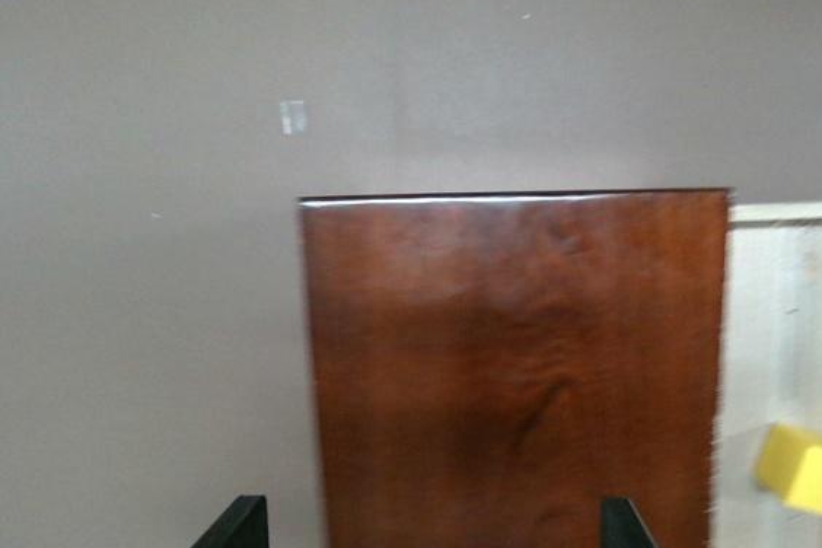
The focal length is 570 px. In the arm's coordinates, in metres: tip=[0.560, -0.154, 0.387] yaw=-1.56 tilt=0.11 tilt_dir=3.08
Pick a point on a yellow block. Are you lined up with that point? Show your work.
Yellow block: pixel (808, 467)
Going straight down, the gripper lands at: (456, 340)
Error right in the image ≈ 0.257 m
Error up in the image ≈ -0.118 m
Image right, in the arm's axes = (cos(yaw), sin(yaw)) = (cos(-1.56), sin(-1.56)) = (0.011, -1.000)
Image up, in the arm's axes = (-sin(yaw), cos(yaw)) = (1.000, 0.011)
Move = error right × image right + error up × image up = 0.257 × (0.011, -1.000) + (-0.118) × (1.000, 0.011) = (-0.115, -0.258) m
Target = tip + move = (0.560, -0.154) + (-0.115, -0.258) = (0.445, -0.412) m
Distance to move = √((-0.115)² + (-0.258)²) = 0.282 m
Lined up (within 0.02 m)? 0.282 ≥ 0.02, so no
